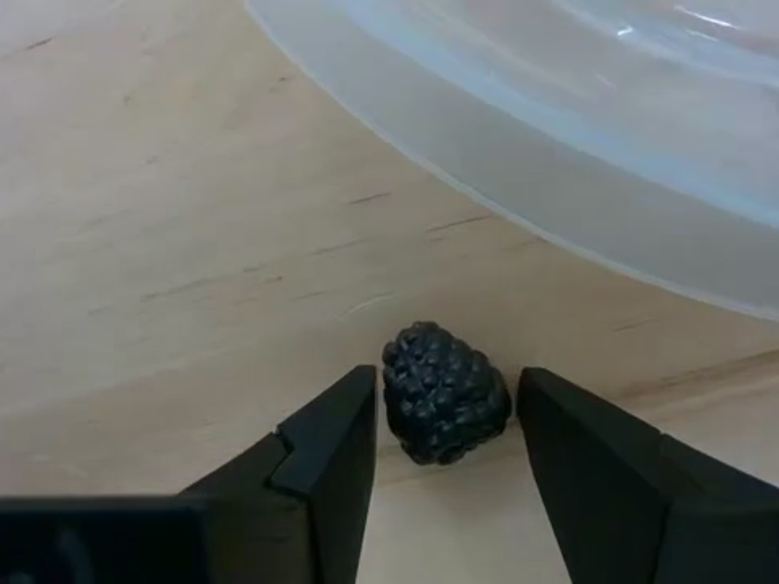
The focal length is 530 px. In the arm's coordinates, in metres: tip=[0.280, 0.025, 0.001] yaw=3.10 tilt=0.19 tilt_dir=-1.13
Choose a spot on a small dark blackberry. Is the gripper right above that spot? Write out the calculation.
Small dark blackberry: pixel (448, 399)
Going straight down, the gripper lands at: (452, 388)
Gap right in the picture: about -0.001 m
Gap up in the picture: about 0.000 m
Picture right, in the arm's axes = (cos(yaw), sin(yaw)) = (cos(3.10), sin(3.10)) = (-0.999, 0.042)
Picture up, in the arm's axes = (-sin(yaw), cos(yaw)) = (-0.042, -0.999)
Move = gap right * picture right + gap up * picture up = -0.001 * (-0.999, 0.042) + 0.000 * (-0.042, -0.999) = (0.001, 0.000) m
Target = tip + move = (0.280, 0.025) + (0.001, 0.000) = (0.281, 0.025) m
Length of the move = sqrt(0.001^2 + 0.000^2) = 0.001 m
Lined up (within 0.02 m)? 0.001 < 0.02, so yes
